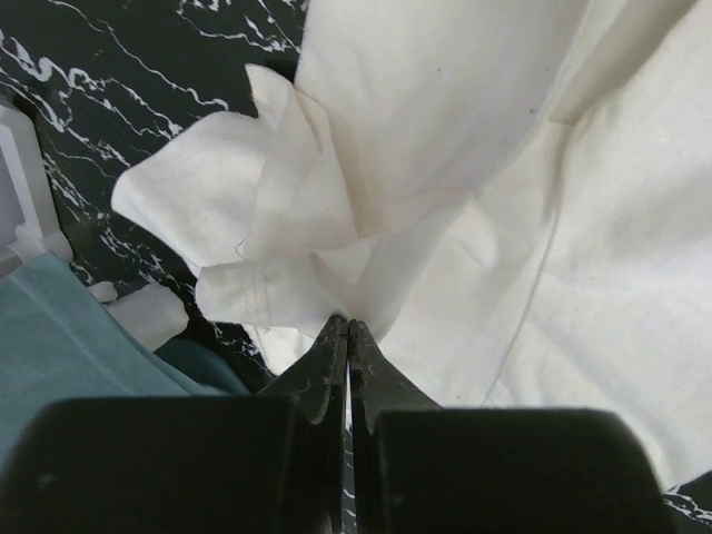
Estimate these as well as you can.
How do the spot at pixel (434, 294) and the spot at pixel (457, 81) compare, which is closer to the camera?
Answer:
The spot at pixel (457, 81), I think.
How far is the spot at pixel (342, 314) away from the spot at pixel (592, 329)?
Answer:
Around 11.0 cm.
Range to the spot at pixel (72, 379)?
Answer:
I'd say 25.6 cm.
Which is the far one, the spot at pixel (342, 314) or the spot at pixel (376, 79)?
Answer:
That's the spot at pixel (376, 79).
